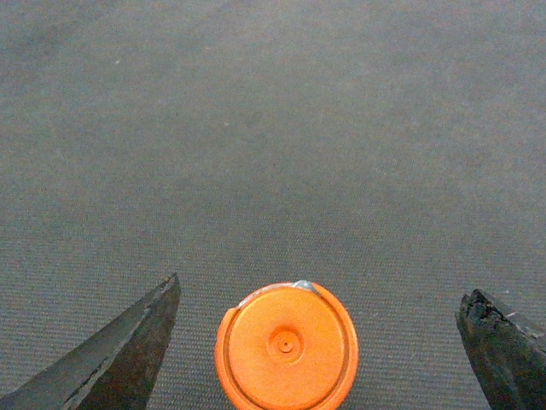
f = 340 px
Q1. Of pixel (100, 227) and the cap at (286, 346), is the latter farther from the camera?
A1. Nope.

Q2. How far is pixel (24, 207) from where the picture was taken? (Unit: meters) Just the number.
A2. 0.263

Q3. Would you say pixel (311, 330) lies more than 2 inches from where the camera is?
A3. Yep.

